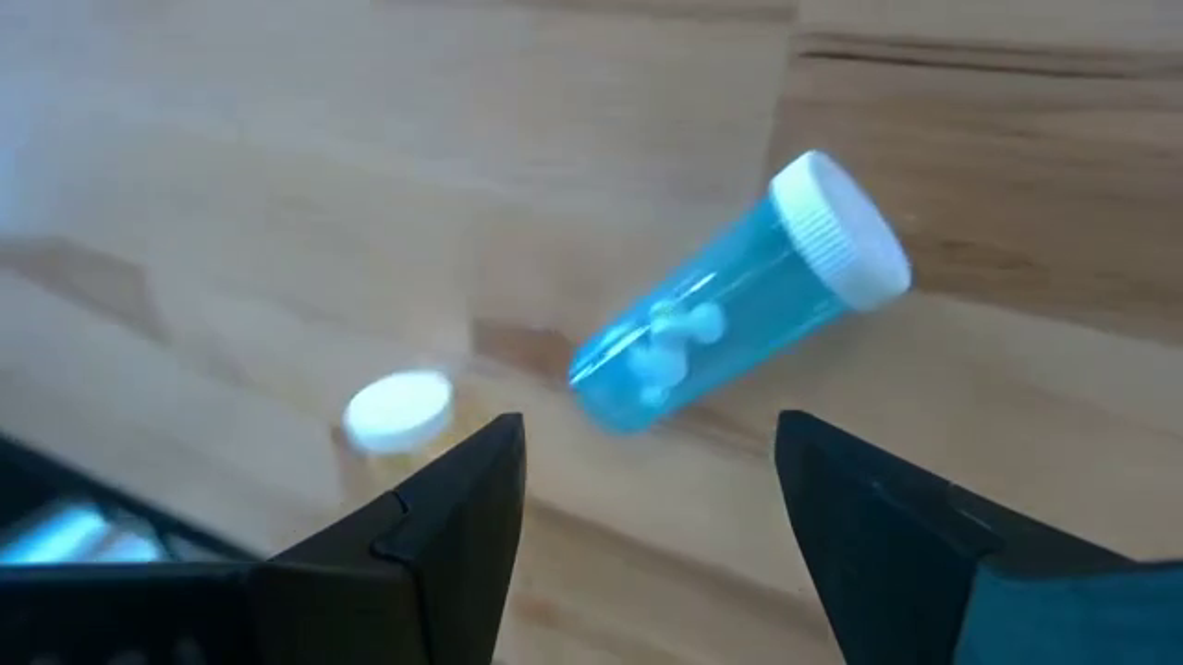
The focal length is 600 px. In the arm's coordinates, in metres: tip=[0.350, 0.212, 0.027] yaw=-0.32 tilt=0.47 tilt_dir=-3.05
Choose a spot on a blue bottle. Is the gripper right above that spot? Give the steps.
Blue bottle: pixel (731, 296)
Going straight down, the gripper lands at: (689, 387)
Gap right in the image ≈ 0.006 m
Gap up in the image ≈ 0.023 m
Image right, in the arm's axes = (cos(yaw), sin(yaw)) = (cos(-0.32), sin(-0.32)) = (0.949, -0.315)
Image up, in the arm's axes = (-sin(yaw), cos(yaw)) = (0.315, 0.949)
Move = gap right · image right + gap up · image up = 0.006 · (0.949, -0.315) + 0.023 · (0.315, 0.949) = (0.013, 0.020) m
New position = tip + move = (0.350, 0.212) + (0.013, 0.020) = (0.363, 0.232) m
Distance to move = √(0.013² + 0.020²) = 0.024 m
Lined up (within 0.02 m)? 0.024 ≥ 0.02, so no
